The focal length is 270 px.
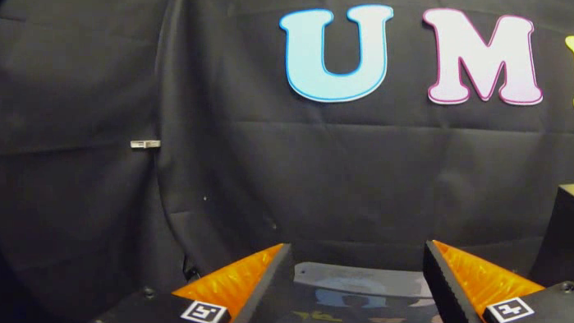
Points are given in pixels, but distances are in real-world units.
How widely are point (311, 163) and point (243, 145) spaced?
0.23 m

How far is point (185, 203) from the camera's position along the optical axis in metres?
0.96

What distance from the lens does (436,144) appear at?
0.61 metres

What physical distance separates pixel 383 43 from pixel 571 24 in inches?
26.12

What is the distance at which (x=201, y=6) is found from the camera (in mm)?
832

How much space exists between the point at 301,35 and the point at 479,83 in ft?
1.73

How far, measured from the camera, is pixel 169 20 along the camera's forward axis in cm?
87.4

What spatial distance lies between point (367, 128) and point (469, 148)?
0.28 m

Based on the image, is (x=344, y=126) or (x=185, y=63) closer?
(x=344, y=126)

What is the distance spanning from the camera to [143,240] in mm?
898

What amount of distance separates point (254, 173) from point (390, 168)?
1.317 ft

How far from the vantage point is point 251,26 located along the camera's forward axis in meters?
0.76

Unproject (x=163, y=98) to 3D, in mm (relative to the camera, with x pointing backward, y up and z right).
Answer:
(-918, 251, -480)

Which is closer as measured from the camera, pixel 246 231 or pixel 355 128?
pixel 355 128

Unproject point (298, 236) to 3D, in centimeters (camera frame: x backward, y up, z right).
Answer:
(-80.5, -26.4, 2.5)

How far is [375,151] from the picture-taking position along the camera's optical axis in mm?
676

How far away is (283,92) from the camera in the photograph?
752 millimetres

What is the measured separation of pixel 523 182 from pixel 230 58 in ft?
3.24

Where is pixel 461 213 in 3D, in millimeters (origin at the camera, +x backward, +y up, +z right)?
(-607, -175, 461)

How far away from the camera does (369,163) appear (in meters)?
0.69

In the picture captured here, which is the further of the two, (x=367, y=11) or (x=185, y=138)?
(x=185, y=138)
